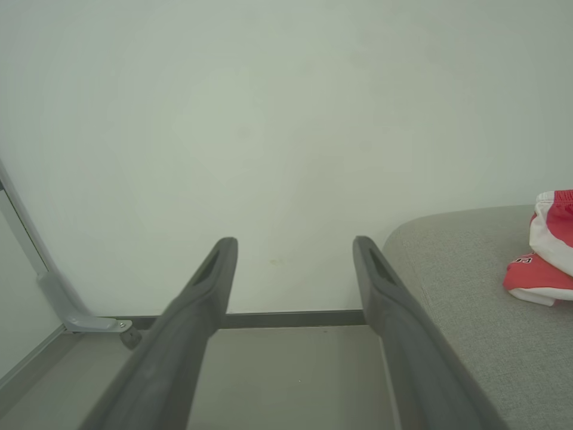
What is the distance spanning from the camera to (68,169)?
0.710 m

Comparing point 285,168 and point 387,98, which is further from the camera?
point 285,168

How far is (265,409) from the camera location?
1.895ft

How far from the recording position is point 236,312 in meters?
0.799

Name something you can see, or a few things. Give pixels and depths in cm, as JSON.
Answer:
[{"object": "seat", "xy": [491, 340], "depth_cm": 25.9}]

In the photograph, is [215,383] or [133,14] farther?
[215,383]

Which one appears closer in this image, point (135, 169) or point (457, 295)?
point (457, 295)

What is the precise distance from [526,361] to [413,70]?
18.48 inches

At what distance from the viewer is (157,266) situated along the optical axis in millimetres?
778

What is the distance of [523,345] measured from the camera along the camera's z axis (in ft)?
0.795

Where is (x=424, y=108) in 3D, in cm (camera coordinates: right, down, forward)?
(25.0, -19.2, 52.7)

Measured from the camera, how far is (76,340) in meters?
0.869

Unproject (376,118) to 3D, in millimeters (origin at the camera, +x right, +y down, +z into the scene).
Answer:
(167, -179, 549)

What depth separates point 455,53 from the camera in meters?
0.485

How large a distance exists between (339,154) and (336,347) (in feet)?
1.502

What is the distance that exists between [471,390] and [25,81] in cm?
88.5

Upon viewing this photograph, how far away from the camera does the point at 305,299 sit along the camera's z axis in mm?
744

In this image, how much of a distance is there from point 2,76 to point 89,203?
0.307 metres
